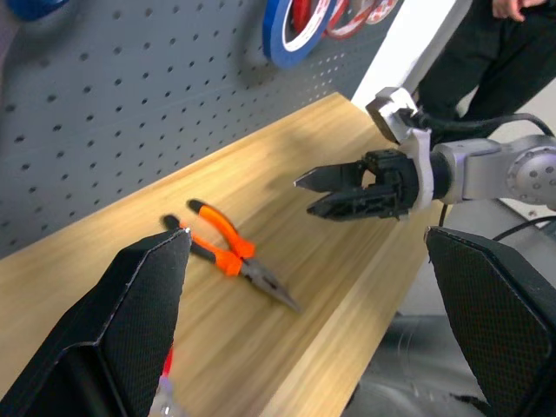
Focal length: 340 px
Q: Tell me how far into the scene the surface at (103, 75) sits, measured from the camera. Tell me briefly.
A: Depth: 24.5 centimetres.
Q: Depth-wise, which is further back, the surface at (307, 277) or the surface at (401, 163)? Tell me briefly.
A: The surface at (307, 277) is further away.
Q: i need the depth for the surface at (337, 305)
Tell me briefly.
A: 35.5 centimetres from the camera.
